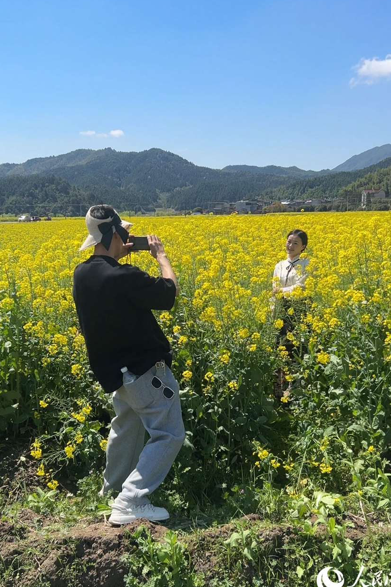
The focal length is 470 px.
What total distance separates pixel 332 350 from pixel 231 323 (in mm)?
840

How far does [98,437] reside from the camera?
345cm

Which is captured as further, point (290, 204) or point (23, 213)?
point (23, 213)

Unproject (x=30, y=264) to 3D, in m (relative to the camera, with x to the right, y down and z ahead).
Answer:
(-2.16, -0.38, 6.14)

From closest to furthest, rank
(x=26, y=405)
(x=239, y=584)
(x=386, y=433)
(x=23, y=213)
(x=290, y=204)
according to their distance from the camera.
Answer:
(x=239, y=584) < (x=386, y=433) < (x=26, y=405) < (x=290, y=204) < (x=23, y=213)

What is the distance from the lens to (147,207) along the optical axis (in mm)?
54474

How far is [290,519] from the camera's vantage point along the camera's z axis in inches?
101

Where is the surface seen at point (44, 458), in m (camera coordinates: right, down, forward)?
(-1.17, 1.27, 3.65)

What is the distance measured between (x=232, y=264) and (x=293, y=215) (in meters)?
14.7

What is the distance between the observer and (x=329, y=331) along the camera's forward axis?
3937mm

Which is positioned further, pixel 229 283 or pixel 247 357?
pixel 229 283

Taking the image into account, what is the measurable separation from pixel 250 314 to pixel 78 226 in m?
19.6

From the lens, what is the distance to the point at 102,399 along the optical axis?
3.60 m

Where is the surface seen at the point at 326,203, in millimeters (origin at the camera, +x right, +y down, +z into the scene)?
(11158, -7659, 39711)

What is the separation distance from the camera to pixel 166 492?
3201mm

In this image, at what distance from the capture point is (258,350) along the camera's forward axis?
3665mm

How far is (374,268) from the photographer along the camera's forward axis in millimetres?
5017

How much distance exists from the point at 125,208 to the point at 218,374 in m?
37.7

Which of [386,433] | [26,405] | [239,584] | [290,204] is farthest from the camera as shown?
[290,204]

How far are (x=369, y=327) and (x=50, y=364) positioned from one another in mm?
2586

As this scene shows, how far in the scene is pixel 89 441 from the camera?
3449mm

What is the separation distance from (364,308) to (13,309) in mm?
3042
